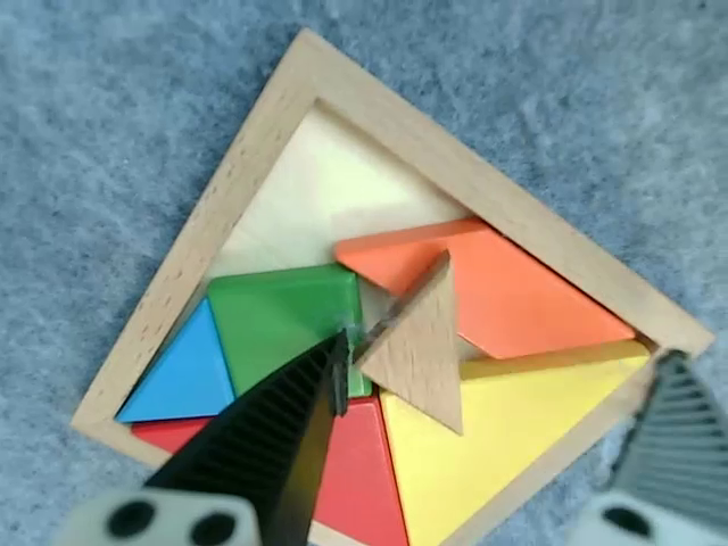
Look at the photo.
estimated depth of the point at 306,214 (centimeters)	11.9
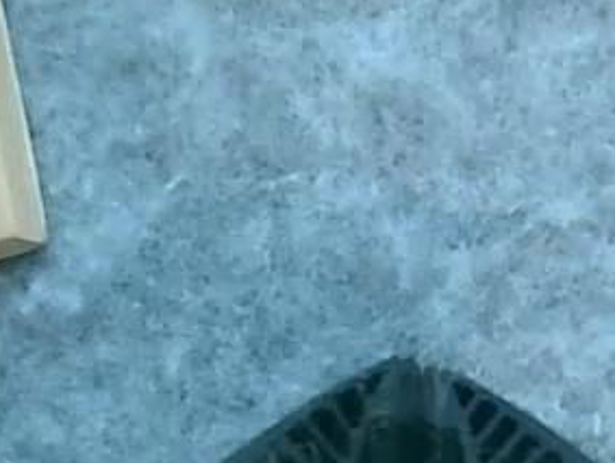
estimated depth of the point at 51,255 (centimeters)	15.6
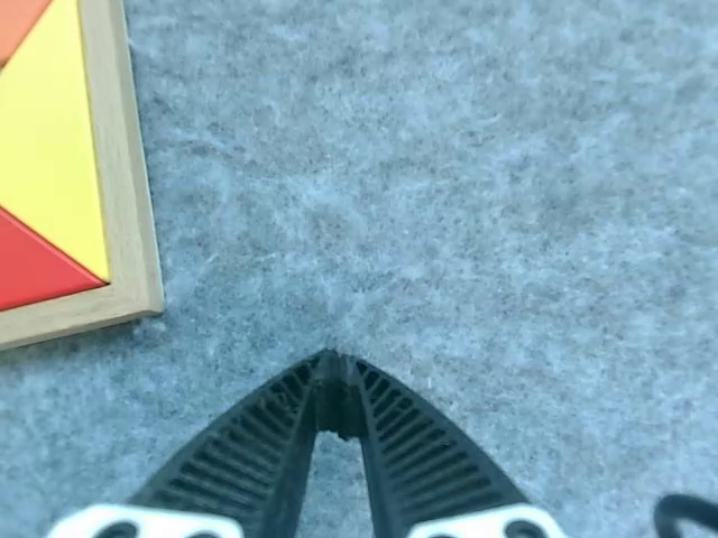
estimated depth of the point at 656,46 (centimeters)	14.0
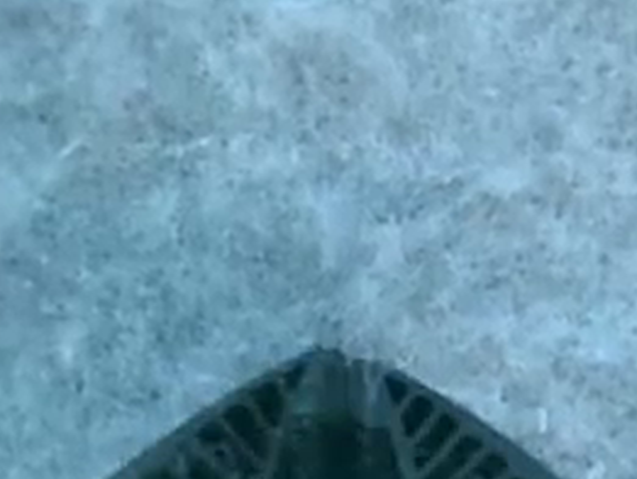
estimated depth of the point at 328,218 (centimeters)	14.1
